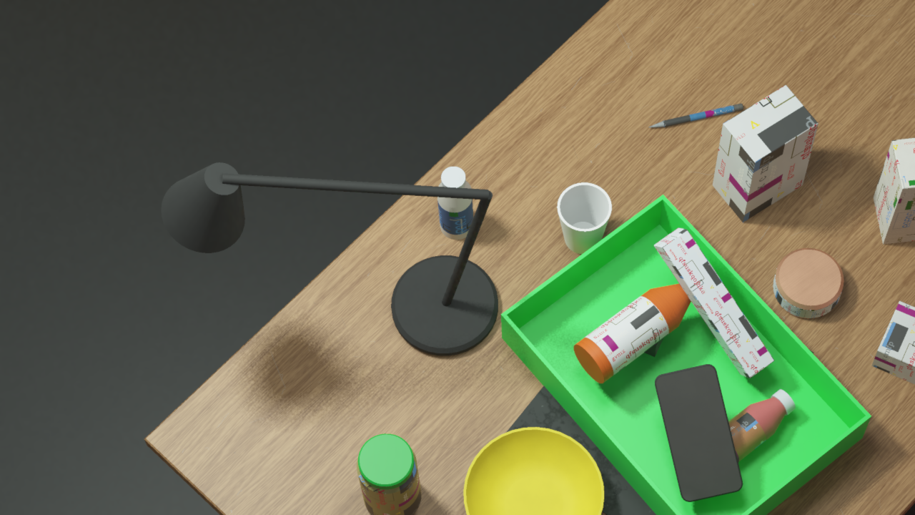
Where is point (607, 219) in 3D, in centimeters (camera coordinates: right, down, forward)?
(18.7, -4.7, 258.7)

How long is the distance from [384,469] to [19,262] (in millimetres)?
1359

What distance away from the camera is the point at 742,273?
2.646 m

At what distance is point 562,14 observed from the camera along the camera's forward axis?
3742 mm

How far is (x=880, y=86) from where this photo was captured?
2754 mm

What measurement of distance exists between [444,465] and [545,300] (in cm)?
24.3

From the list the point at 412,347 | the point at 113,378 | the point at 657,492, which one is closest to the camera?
the point at 657,492

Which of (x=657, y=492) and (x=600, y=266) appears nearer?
(x=657, y=492)

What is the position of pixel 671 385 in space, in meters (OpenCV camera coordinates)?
(0.255, 0.152, 2.484)

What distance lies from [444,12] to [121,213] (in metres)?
0.681

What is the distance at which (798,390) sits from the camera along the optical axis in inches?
101.30

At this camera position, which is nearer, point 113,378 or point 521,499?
point 521,499

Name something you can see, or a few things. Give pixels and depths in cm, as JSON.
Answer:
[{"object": "box", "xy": [714, 302], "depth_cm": 251.3}, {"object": "pen", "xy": [699, 116], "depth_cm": 273.4}]

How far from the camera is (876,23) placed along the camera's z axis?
2795 millimetres

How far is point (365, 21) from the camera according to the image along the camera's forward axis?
3.749m

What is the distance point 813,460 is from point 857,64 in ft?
1.951

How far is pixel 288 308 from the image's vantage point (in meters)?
2.646

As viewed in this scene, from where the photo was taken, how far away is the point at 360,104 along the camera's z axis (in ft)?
12.066
